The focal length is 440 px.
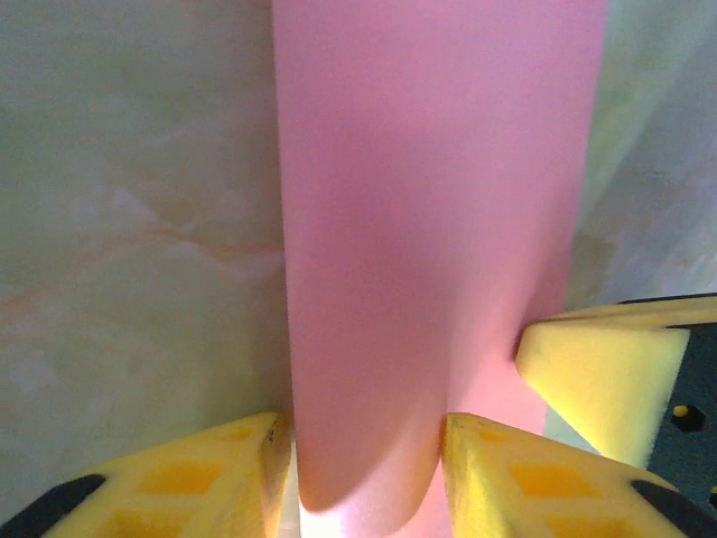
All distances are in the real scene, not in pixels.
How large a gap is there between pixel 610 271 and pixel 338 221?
0.338 ft

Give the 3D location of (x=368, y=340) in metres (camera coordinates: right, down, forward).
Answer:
(0.002, 0.015, 0.095)

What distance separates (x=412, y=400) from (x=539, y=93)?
0.256 ft

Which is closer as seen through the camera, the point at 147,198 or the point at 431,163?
the point at 147,198

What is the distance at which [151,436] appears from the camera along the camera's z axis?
0.079m

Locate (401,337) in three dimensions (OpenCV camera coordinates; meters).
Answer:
(0.010, 0.016, 0.099)

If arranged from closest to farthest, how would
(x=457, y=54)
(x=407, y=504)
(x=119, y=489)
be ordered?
(x=119, y=489) → (x=457, y=54) → (x=407, y=504)

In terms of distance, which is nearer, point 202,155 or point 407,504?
point 202,155

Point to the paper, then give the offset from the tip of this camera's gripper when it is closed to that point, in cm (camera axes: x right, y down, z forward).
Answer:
[437, 225], offset (1.6, -3.9, 0.1)

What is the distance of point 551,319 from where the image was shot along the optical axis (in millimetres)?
124

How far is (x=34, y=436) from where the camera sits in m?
0.069

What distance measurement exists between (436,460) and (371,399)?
0.098 feet

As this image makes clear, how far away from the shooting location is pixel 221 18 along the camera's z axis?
0.065m

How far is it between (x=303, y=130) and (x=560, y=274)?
0.089 m

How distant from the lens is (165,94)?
6.5 cm

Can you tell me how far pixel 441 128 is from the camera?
0.293ft

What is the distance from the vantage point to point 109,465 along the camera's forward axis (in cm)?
6.8

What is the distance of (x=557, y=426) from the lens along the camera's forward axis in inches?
5.93
